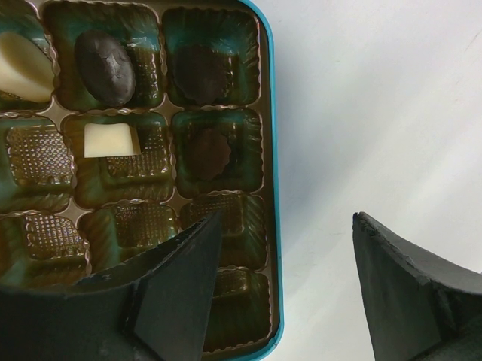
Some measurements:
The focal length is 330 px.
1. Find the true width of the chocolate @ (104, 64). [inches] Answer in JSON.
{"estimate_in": 0.9}
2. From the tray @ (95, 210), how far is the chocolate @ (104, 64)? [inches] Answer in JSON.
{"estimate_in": 2.8}
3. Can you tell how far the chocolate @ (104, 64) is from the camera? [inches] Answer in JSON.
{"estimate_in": 5.9}
